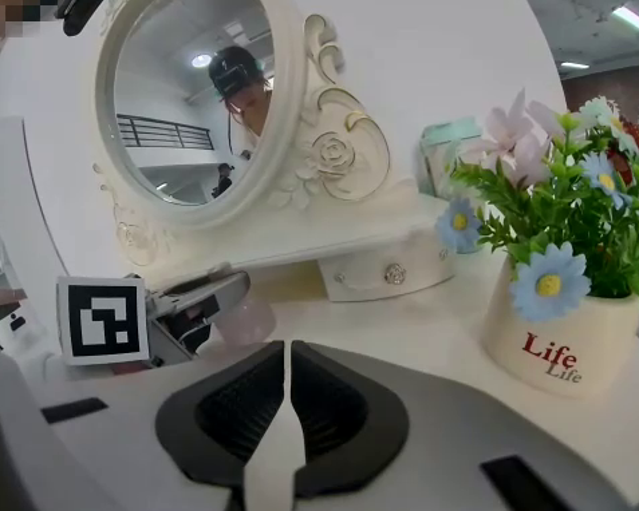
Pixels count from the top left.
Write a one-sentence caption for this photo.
A gripper reaches towards a white vanity table with an ornate mirror and a pot of artificial-looking flowers.
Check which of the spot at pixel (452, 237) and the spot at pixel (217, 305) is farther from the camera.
spot at pixel (217, 305)
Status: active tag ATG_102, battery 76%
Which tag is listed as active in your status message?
ATG_102
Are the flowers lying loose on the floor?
No, they're in a pot.
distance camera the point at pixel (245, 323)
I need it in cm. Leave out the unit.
24
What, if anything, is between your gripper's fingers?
A pale, slender object with a flat, blade-like shape is held between the black fingers.
